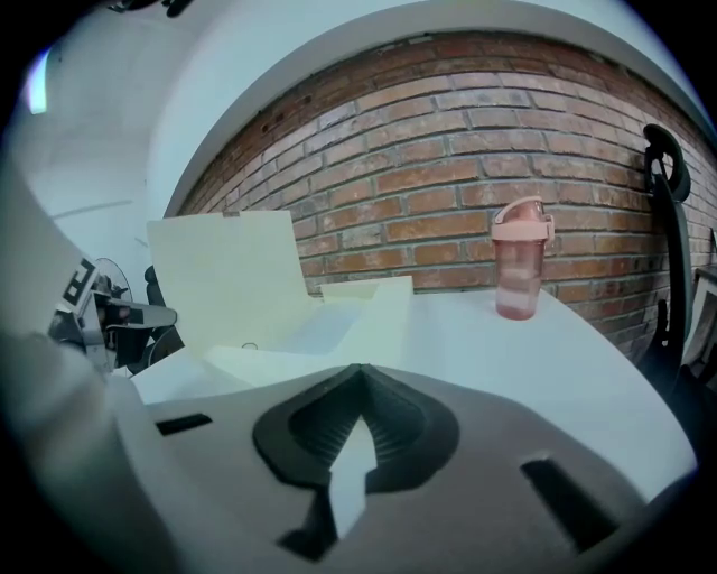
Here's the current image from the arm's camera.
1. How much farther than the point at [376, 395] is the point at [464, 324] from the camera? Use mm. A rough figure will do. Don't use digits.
One hundred sixty-four millimetres
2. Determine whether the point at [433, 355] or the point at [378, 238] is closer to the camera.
The point at [433, 355]
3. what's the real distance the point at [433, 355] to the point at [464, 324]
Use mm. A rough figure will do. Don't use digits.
Ninety-one millimetres
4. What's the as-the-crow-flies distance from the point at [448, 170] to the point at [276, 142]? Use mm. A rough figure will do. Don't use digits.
Five hundred thirty-two millimetres
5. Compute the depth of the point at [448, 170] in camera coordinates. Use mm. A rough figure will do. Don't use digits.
Three hundred millimetres
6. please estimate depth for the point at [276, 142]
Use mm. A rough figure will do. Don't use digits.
Four hundred twenty-nine millimetres
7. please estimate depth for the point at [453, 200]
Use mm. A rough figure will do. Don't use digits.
Three hundred sixteen millimetres
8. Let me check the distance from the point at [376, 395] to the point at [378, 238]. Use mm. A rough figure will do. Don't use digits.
Three hundred sixty-five millimetres
